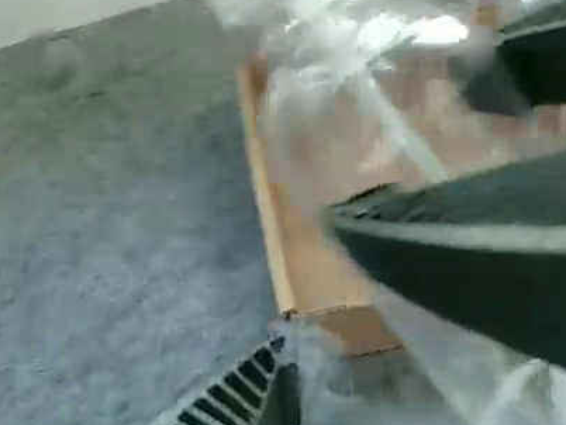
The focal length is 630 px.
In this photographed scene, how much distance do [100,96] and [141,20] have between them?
0.075 metres

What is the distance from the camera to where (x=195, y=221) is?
0.311 m

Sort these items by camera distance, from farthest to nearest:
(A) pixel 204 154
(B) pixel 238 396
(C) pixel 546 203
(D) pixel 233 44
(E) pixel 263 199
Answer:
1. (D) pixel 233 44
2. (A) pixel 204 154
3. (E) pixel 263 199
4. (B) pixel 238 396
5. (C) pixel 546 203

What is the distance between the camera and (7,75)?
0.412 m

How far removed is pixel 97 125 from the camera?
0.369 meters

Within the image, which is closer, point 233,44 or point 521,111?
point 521,111

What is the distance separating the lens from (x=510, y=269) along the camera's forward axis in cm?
6.4

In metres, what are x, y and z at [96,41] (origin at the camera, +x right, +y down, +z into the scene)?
(-0.118, -0.108, 0.424)

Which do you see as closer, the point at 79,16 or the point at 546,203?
the point at 546,203

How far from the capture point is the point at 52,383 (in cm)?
26.5

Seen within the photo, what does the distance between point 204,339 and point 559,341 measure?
0.217 metres

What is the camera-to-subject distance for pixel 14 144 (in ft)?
1.210

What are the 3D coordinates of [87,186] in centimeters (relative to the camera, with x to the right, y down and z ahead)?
(-10.0, -1.3, 33.8)

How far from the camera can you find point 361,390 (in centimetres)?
24.0

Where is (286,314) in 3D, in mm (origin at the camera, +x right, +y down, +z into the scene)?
(1, 36, 223)

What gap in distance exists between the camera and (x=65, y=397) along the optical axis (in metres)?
0.259

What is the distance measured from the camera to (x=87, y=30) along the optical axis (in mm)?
433

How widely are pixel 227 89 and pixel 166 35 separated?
0.238 feet

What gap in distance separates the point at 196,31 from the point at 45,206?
153mm

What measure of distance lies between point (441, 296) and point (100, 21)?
409mm

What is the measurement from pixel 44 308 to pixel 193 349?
0.244 ft

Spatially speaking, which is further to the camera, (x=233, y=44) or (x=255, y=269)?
(x=233, y=44)

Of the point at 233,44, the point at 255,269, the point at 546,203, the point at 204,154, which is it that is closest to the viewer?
the point at 546,203
